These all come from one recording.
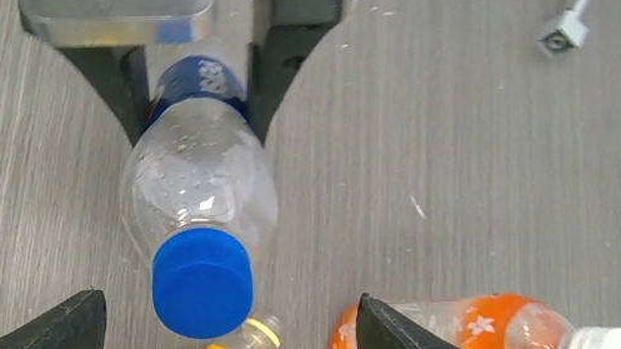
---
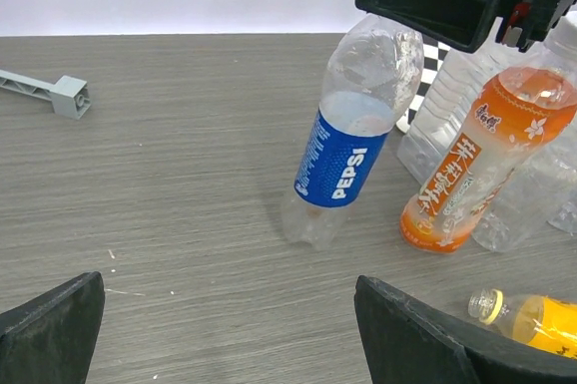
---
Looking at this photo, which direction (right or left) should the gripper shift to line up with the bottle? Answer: right
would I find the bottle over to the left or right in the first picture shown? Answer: left
